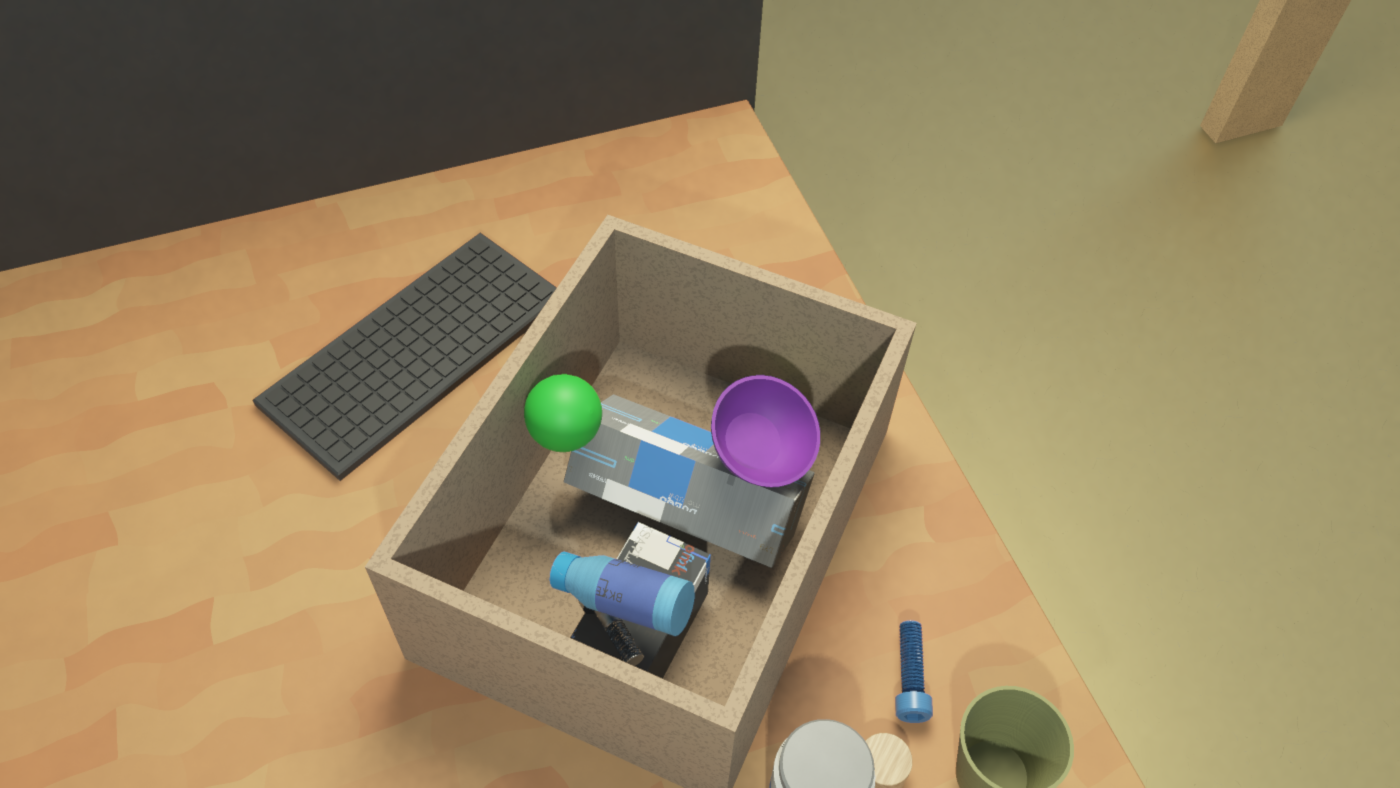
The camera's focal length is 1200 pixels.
Of the bottle located at [625, 590] and pixel [526, 607], the one in front from the camera's view is the bottle located at [625, 590].
Along the camera's viewing axis, the ball located at [563, 413] is 99.2 centimeters out.
Depth comparison of the cup located at [1013, 741] and the keyboard located at [406, 355]: the farther is the keyboard.
